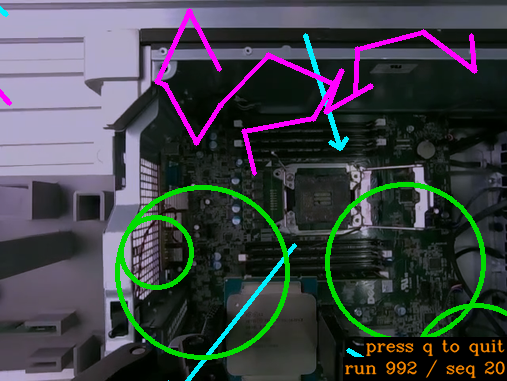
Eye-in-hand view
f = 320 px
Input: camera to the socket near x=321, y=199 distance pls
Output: about 33.3cm
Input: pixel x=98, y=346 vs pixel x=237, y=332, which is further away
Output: pixel x=98, y=346
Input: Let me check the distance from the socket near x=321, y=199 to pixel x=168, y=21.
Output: about 26.3cm
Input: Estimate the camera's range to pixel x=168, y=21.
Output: about 35.2cm
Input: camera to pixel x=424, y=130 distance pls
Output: about 34.2cm
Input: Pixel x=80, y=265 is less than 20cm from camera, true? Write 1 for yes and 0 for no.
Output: 0
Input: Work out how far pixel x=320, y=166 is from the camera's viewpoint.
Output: about 33.4cm
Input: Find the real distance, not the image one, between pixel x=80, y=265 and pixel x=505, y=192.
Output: about 47.6cm
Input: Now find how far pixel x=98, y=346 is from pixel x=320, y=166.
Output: about 30.1cm
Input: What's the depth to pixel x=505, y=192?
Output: about 34.6cm
